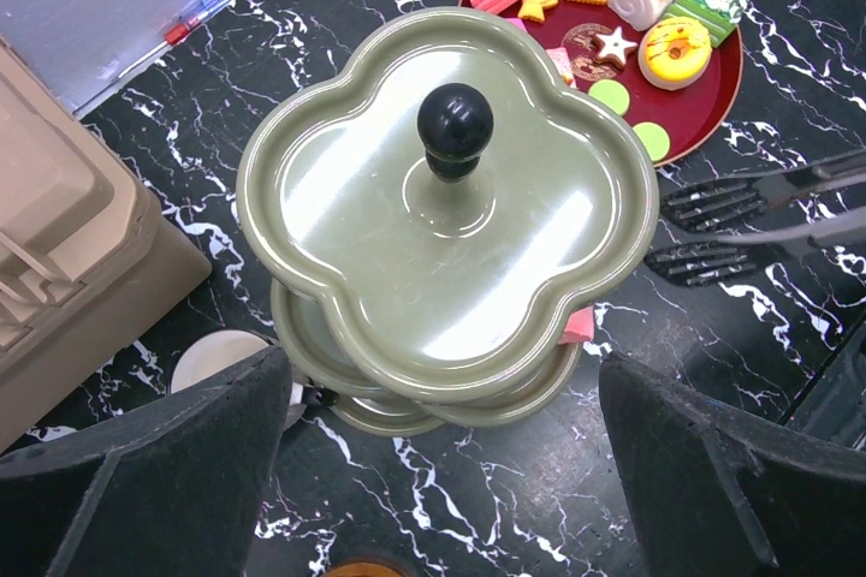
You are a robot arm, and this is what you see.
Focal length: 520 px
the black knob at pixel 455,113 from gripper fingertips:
92 millimetres
